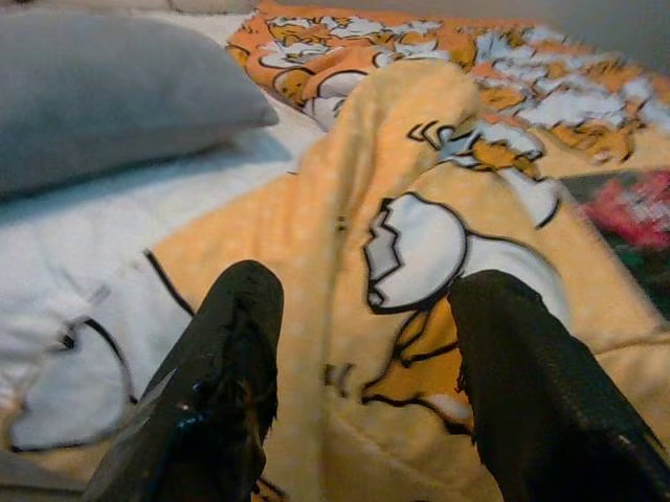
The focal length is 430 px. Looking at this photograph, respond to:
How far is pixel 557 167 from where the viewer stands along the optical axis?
1.693 ft

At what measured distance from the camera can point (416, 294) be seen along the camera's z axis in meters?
0.345

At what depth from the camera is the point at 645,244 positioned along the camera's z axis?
0.405m

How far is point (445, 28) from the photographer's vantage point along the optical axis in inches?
45.21

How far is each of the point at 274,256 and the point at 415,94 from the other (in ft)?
0.921

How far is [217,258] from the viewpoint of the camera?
0.371 m

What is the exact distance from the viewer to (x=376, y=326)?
1.118 ft

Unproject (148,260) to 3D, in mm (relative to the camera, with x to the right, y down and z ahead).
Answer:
(-161, 11, 373)

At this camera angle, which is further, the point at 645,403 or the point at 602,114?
the point at 602,114

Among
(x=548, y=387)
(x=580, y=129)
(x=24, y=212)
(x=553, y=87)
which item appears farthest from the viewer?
(x=553, y=87)

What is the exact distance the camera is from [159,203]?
45.0cm

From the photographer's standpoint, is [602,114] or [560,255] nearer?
[560,255]

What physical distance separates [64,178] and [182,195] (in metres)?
0.121

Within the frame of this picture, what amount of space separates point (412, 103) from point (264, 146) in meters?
0.194

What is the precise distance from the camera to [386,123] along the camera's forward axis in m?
0.470

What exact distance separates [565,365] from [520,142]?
0.564 metres

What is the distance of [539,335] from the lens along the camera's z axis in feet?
0.235

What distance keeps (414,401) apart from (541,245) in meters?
0.173

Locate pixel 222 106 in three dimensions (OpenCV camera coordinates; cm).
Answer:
(-12.1, -15.5, 46.6)

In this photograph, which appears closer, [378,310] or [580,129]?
[378,310]

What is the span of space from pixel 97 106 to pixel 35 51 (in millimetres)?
66

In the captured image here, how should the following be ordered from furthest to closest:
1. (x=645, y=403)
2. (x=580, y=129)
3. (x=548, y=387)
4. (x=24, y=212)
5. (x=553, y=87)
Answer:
1. (x=553, y=87)
2. (x=580, y=129)
3. (x=24, y=212)
4. (x=645, y=403)
5. (x=548, y=387)

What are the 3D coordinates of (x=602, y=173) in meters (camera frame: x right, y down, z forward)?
(0.305, -0.086, 0.486)
